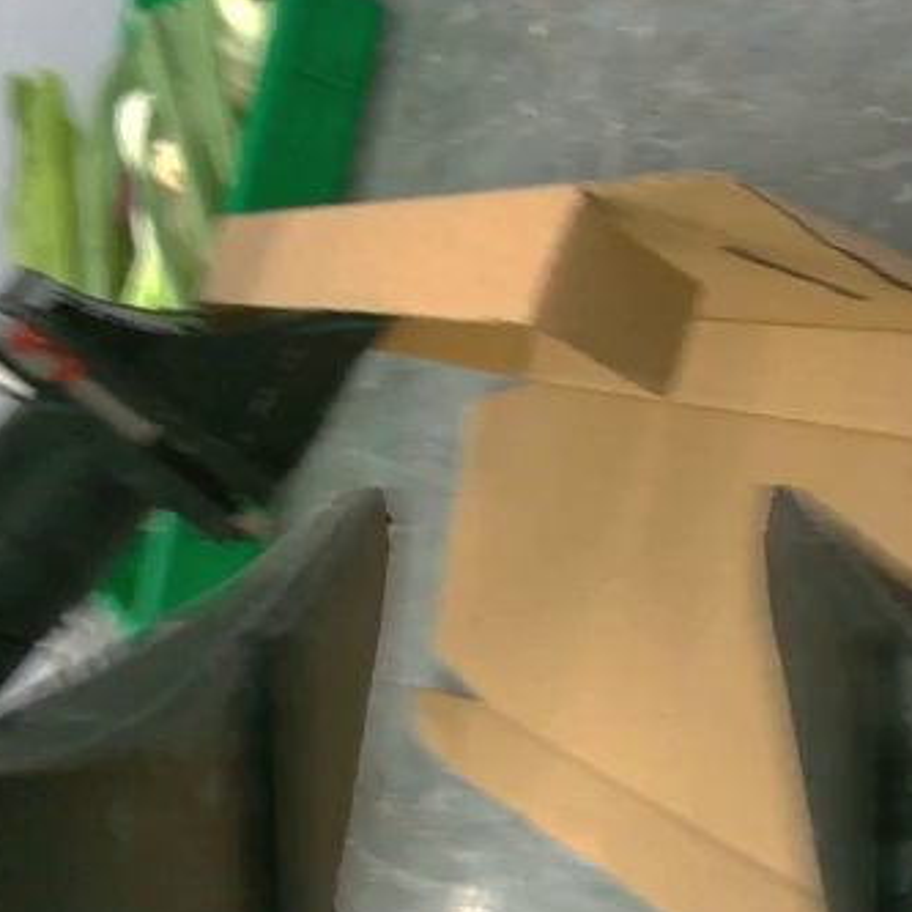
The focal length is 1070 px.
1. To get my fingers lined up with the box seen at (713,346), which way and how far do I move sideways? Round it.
5 cm right to line up with the box seen at (713,346).
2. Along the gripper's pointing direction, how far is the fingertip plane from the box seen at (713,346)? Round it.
It's 15 cm.
